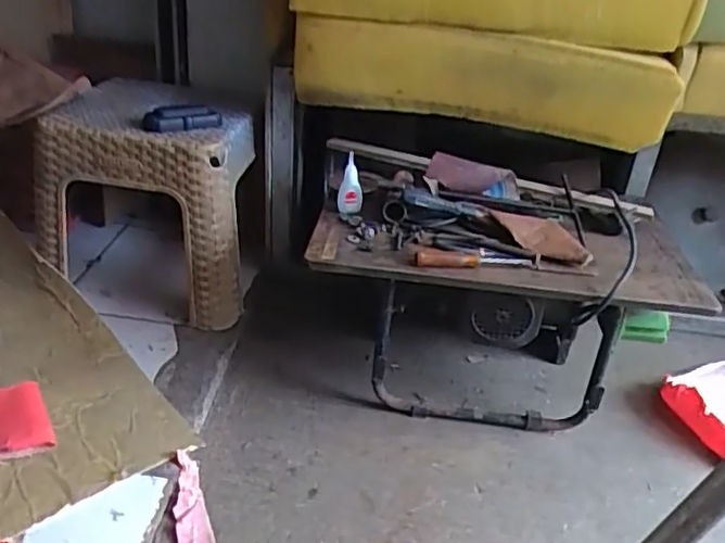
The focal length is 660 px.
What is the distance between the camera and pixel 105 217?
121.2 centimetres

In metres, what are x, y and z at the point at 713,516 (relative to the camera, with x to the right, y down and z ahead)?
(0.216, 0.150, 0.404)

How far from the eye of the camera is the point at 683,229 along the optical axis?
3.857 feet

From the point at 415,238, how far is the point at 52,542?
1.754 feet

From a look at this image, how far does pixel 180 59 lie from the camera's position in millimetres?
1034

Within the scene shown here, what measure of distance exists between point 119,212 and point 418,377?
63.1cm

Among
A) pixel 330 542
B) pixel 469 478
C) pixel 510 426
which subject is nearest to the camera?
pixel 330 542

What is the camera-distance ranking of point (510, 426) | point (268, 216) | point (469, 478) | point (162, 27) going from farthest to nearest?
1. point (268, 216)
2. point (162, 27)
3. point (510, 426)
4. point (469, 478)

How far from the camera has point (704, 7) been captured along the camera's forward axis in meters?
0.955

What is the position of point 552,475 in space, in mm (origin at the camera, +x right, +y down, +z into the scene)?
(248, 265, 855)

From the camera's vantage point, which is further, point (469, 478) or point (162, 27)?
point (162, 27)

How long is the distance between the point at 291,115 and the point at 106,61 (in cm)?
35.4

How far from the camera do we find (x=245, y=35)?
93.4 centimetres

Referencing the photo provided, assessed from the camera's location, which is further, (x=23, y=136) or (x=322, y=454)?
(x=23, y=136)

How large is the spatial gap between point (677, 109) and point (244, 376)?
2.444ft

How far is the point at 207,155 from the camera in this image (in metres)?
0.879

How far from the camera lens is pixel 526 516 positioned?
79.1 centimetres

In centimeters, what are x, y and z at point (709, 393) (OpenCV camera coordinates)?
(55.6, 19.6, 105.4)

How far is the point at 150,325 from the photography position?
1.006 metres

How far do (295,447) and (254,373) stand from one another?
0.159 m

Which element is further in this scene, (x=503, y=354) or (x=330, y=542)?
(x=503, y=354)

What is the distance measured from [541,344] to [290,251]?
1.491 feet

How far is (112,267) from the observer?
1.114 metres
